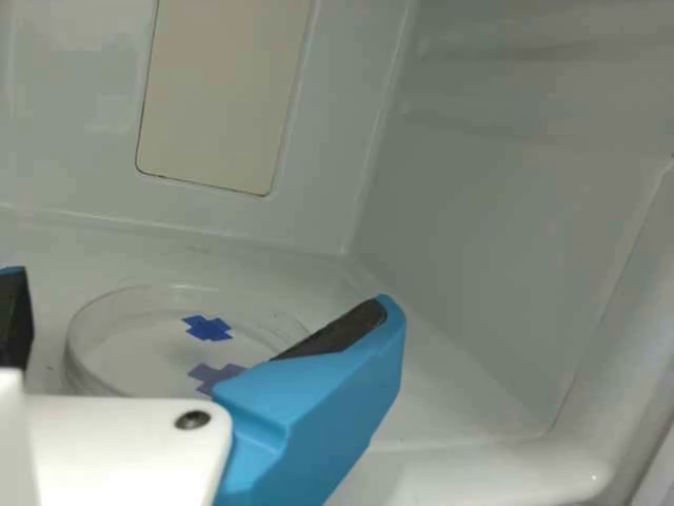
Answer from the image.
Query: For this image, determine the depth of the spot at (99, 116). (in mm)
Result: 306 millimetres from the camera.
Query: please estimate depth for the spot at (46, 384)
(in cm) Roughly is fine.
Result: The camera is 17 centimetres from the spot at (46, 384).
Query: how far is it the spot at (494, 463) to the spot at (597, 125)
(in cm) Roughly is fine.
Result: I get 15 centimetres.
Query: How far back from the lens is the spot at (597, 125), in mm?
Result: 208 millimetres from the camera.
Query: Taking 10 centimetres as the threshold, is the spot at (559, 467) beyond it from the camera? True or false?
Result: true
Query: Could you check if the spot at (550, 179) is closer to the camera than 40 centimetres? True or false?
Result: true
